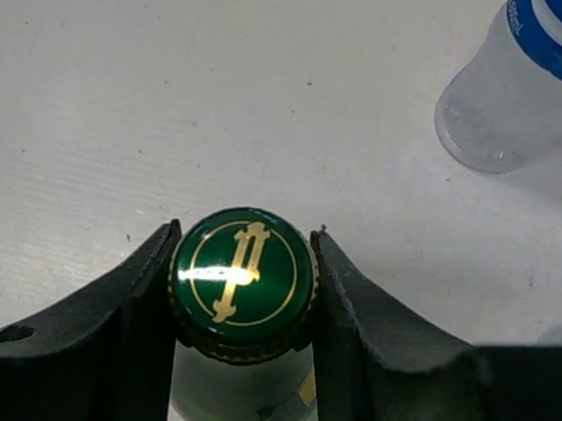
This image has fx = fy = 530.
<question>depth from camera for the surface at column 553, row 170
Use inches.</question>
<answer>12.6 in</answer>
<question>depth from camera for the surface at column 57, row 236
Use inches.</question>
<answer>10.9 in</answer>
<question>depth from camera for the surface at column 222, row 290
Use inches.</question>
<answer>3.9 in</answer>
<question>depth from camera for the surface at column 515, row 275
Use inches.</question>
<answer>11.6 in</answer>
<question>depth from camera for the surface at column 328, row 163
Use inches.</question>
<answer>12.1 in</answer>
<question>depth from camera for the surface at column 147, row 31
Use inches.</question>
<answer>12.7 in</answer>
